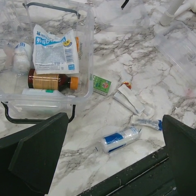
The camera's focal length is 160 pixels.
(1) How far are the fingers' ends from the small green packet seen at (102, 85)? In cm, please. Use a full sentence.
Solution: The distance from the fingertips to the small green packet seen at (102, 85) is 25.2 centimeters.
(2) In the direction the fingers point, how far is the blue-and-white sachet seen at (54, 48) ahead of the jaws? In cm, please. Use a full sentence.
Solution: The axial distance from the jaws to the blue-and-white sachet seen at (54, 48) is 22.2 centimeters.
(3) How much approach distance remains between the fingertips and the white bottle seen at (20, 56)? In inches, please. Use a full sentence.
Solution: For the fingertips to be even with the white bottle seen at (20, 56), the arm must advance 7.3 inches.
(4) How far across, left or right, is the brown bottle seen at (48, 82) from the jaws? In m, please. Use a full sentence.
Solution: The side offset from the fingertips to the brown bottle seen at (48, 82) works out to 0.142 meters left.
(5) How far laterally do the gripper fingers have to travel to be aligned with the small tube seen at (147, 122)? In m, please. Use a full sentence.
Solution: Relative to the jaws, the side-to-side position of the small tube seen at (147, 122) is 0.076 meters right.
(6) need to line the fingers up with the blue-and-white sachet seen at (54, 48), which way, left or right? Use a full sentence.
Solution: To line up with the blue-and-white sachet seen at (54, 48), the gripper must shift left.
